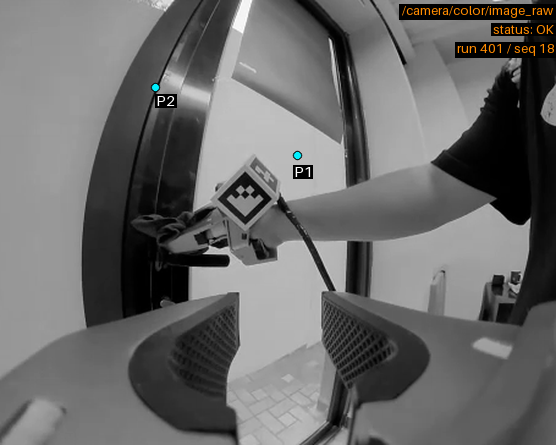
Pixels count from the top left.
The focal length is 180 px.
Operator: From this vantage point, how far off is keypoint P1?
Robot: roughly 0.596 metres
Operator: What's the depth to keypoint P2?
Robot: roughly 0.253 metres
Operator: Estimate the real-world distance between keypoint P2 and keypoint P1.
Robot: roughly 0.453 metres
